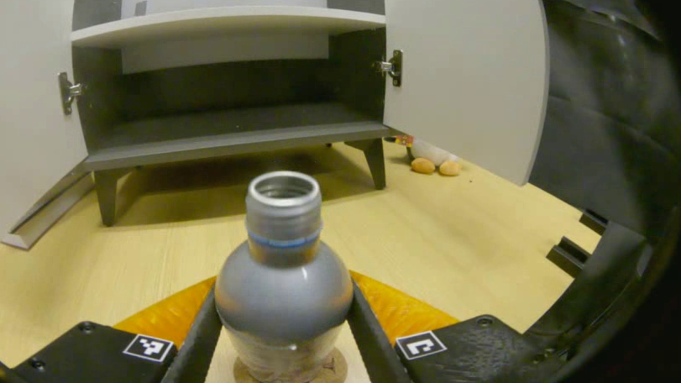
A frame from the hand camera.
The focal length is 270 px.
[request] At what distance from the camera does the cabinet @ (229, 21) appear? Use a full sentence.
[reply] The z-distance from the camera to the cabinet @ (229, 21) is 10.5 inches.
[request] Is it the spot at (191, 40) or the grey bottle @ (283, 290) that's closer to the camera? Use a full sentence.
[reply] Of the two, the spot at (191, 40) and the grey bottle @ (283, 290), the one nearest the camera is the grey bottle @ (283, 290).
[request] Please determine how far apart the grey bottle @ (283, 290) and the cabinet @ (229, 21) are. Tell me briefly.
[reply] Straight-line distance, the grey bottle @ (283, 290) to the cabinet @ (229, 21): 14.4 inches.
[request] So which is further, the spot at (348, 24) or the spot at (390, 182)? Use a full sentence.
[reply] Between the spot at (348, 24) and the spot at (390, 182), the greater distance from the camera belongs to the spot at (390, 182).
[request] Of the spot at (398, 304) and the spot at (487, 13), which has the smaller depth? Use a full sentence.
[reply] Of the spot at (398, 304) and the spot at (487, 13), the one in front from the camera's view is the spot at (398, 304).
